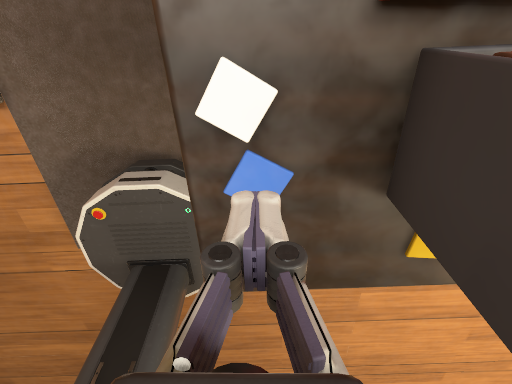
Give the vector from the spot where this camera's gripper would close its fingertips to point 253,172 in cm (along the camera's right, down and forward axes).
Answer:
(-0.2, -3.4, 11.6)

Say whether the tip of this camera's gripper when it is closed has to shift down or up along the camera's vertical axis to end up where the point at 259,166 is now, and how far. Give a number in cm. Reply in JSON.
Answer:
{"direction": "up", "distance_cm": 4.0}

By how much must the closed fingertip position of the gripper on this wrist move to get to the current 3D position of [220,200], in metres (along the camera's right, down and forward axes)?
(-0.035, -0.008, 0.137)

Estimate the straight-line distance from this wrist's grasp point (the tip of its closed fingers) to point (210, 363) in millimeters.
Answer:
64

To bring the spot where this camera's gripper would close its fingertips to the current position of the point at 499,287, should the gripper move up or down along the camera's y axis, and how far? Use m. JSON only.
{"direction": "down", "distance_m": 0.034}

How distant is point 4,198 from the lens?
1198 mm

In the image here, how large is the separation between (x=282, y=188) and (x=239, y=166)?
0.046 meters

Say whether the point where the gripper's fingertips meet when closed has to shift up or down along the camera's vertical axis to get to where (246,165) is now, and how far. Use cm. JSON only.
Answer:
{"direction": "up", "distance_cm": 4.0}

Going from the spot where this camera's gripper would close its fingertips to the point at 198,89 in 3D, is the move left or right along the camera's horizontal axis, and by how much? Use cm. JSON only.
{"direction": "left", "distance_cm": 4.6}

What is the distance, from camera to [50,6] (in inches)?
33.04

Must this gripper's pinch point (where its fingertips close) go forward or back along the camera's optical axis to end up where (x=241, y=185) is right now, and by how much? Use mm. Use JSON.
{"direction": "forward", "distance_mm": 123}

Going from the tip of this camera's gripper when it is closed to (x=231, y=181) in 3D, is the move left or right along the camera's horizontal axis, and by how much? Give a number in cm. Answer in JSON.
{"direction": "left", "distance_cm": 2.3}

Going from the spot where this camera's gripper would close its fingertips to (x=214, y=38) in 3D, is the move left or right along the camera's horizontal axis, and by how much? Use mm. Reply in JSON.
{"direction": "left", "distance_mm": 30}

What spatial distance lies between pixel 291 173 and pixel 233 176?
5.3cm

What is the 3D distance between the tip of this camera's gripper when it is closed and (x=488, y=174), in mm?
129

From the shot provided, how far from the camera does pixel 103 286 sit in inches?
58.83

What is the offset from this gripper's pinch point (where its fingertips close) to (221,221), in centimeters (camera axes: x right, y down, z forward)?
(-3.6, 1.4, 15.0)

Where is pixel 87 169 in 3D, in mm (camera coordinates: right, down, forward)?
(-690, -92, 1124)

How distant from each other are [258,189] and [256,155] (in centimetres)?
3.5

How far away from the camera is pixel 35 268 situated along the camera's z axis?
1419 millimetres
